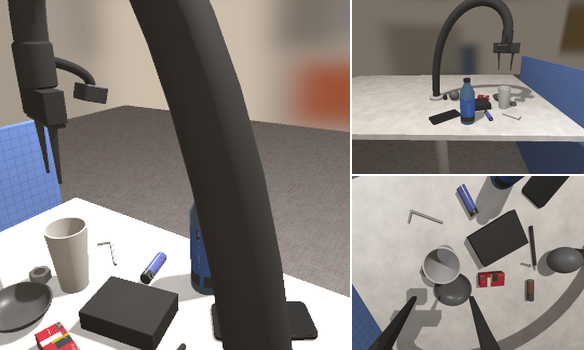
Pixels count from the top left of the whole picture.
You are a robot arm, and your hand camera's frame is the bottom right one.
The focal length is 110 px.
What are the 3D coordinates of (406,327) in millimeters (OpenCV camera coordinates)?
(-205, 215, 353)

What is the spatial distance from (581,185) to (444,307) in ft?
1.558

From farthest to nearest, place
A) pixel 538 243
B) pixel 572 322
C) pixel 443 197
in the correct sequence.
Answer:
pixel 572 322 > pixel 538 243 > pixel 443 197

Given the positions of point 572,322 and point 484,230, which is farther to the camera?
point 572,322

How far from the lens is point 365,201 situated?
0.799ft

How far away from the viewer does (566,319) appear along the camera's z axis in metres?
0.431

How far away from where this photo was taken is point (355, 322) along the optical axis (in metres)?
0.345

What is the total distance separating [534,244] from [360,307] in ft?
2.032

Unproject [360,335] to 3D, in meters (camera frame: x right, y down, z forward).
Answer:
(-0.373, 0.249, 0.349)

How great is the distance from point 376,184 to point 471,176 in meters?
0.221

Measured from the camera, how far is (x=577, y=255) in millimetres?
295

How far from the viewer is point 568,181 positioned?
307mm

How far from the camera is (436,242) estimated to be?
0.296 metres

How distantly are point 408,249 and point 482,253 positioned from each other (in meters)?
0.197

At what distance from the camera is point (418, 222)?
0.275m

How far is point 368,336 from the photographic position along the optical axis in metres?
0.377

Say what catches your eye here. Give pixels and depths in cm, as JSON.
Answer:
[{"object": "hex key", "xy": [423, 215], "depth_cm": 26.8}, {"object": "battery", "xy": [467, 200], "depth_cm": 26.2}, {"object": "box", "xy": [498, 238], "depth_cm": 28.5}, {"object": "pen", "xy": [533, 246], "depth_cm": 33.2}, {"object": "bowl", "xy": [453, 291], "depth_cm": 33.8}, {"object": "cup", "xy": [442, 265], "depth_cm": 28.4}]
